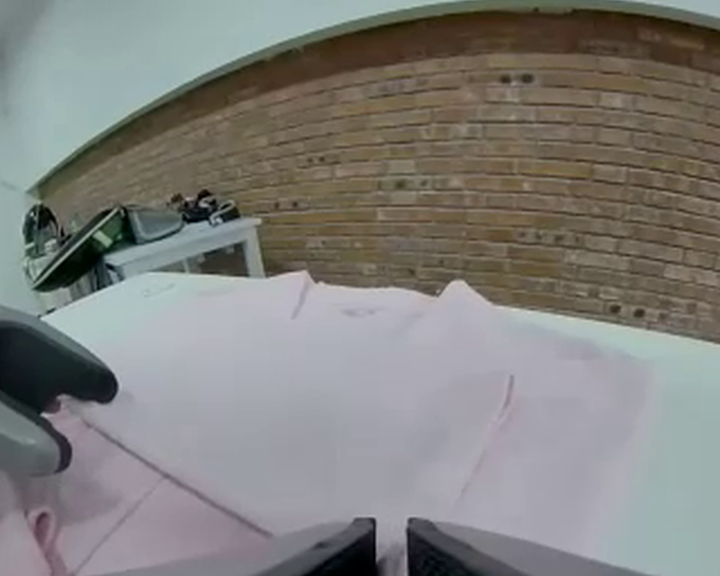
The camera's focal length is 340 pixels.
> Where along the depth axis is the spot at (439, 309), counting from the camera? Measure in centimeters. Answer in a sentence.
The estimated depth of the spot at (439, 309) from the camera is 30.2 cm.
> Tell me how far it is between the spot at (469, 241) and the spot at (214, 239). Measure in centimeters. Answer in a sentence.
Going straight from the spot at (469, 241) to the spot at (214, 239) covers 96.3 cm.
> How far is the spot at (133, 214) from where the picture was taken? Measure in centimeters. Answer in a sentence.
Along the camera's viewing axis, the spot at (133, 214) is 117.1 cm out.
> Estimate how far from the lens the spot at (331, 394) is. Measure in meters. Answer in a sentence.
In camera coordinates, the spot at (331, 394) has a depth of 0.210 m.
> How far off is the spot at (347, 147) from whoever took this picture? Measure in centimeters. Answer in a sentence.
The spot at (347, 147) has a depth from the camera of 135.4 cm.
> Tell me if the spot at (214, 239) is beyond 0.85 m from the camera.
yes
